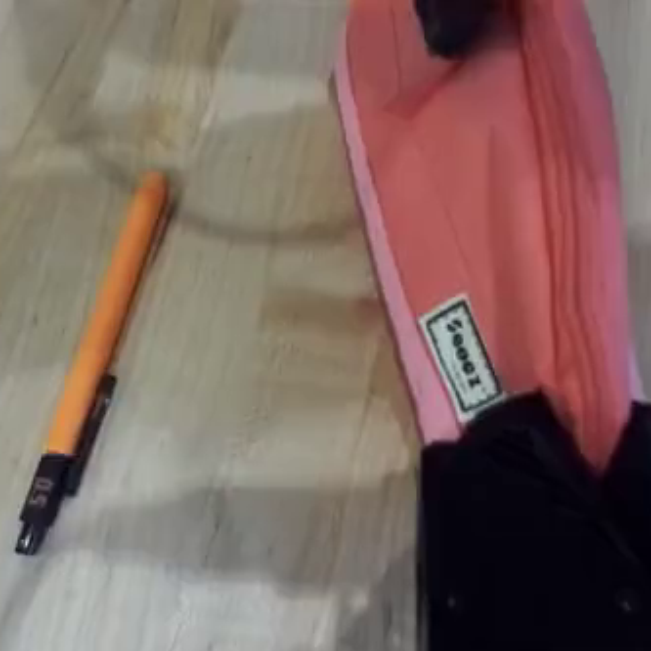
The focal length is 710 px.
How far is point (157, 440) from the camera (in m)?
0.251
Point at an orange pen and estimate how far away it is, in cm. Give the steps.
Location: (85, 401)
Edge pixels: (32, 553), (161, 174)
Size in the image = √((161 - 32)² + (553 - 174)²) = 400 px
Real size ≈ 14.3 cm
Distance from the camera = focal length × real size / size in the image = 710 × 14.3 / 400 = 25.4 cm
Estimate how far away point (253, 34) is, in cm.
30.5
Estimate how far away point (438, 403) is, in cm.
23.6
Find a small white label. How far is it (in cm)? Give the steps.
Location: (450, 325)
Edge pixels: (438, 368), (483, 349)
Size in the image = √((483 - 438)² + (368 - 349)²) = 49 px
Real size ≈ 1.6 cm
Distance from the camera = focal length × real size / size in the image = 710 × 1.6 / 49 = 23.2 cm
